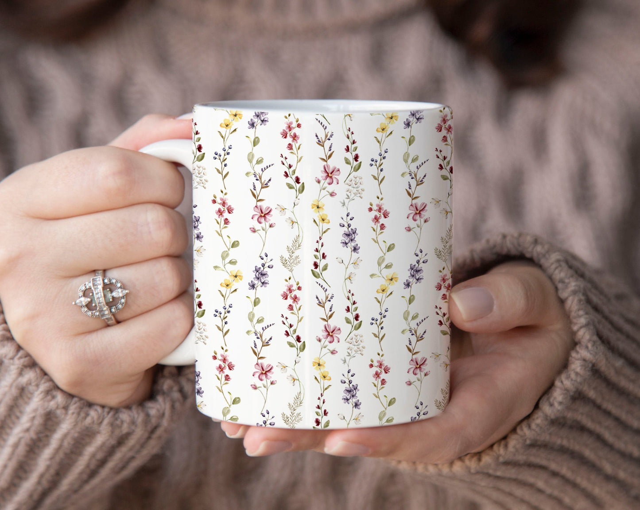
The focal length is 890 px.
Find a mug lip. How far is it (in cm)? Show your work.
Location: (323, 105)
Endpoints: (195, 105), (447, 107)
Size in pixels = sqrt((447 - 195)^2 + (107 - 105)^2) = 252 px
Actual size ≈ 8.3 cm
Depth = focal length * actual size / size in pixels = 890 * 8.3 / 252 = 29.3 cm
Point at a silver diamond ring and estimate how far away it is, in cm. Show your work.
Location: (102, 297)
Endpoints: (78, 289), (124, 304)
Size in pixels = sqrt((124 - 78)^2 + (304 - 289)^2) = 48 px
Actual size ≈ 1.5 cm
Depth = focal length * actual size / size in pixels = 890 * 1.5 / 48 = 27.8 cm
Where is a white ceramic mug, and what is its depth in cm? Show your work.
Location: (319, 261)
Endpoints: (314, 100), (324, 428)
Size in pixels = sqrt((324 - 314)^2 + (428 - 100)^2) = 328 px
Actual size ≈ 9.4 cm
Depth = focal length * actual size / size in pixels = 890 * 9.4 / 328 = 25.5 cm
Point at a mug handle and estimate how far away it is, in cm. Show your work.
Location: (184, 160)
Endpoints: (172, 141), (184, 363)
Size in pixels = sqrt((184 - 172)^2 + (363 - 141)^2) = 222 px
Actual size ≈ 7.1 cm
Depth = focal length * actual size / size in pixels = 890 * 7.1 / 222 = 28.5 cm
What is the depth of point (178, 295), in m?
0.296
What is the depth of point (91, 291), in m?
0.281
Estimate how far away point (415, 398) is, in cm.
26.5
